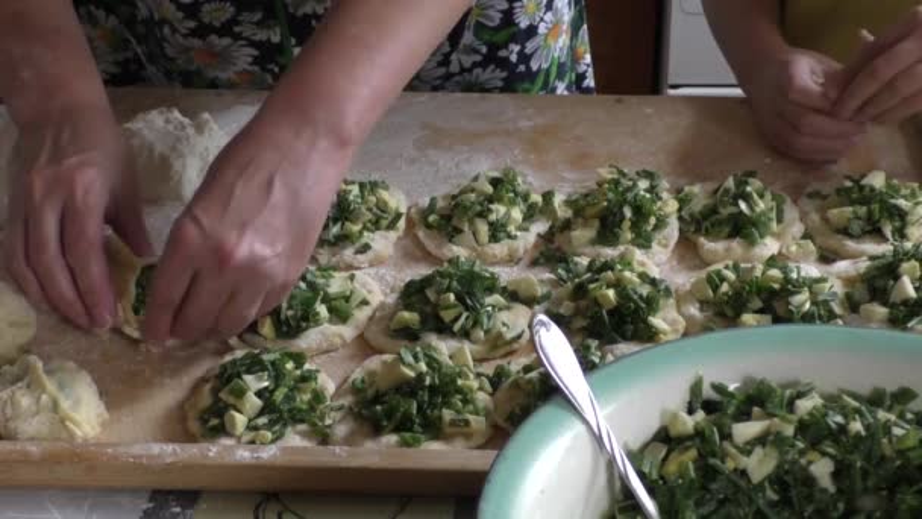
160 centimeters: is the pastry with green filling near (x=760, y=296) farther than that from the camera? (Y/N)
Answer: N
What is the depth value of the raw dough disc near (x=366, y=433)?
Answer: 95.9 centimeters
Between point (x=833, y=402) and the uncooked dumpling near (x=413, y=401), what's closest to the camera?
Answer: Point (x=833, y=402)
How far away does the ball of dough near (x=172, y=152) sit from the point where this was shot?
Answer: 111.1 centimeters
Could you figure out which of point (x=85, y=354) and point (x=320, y=114) is farther away?
Answer: Point (x=85, y=354)
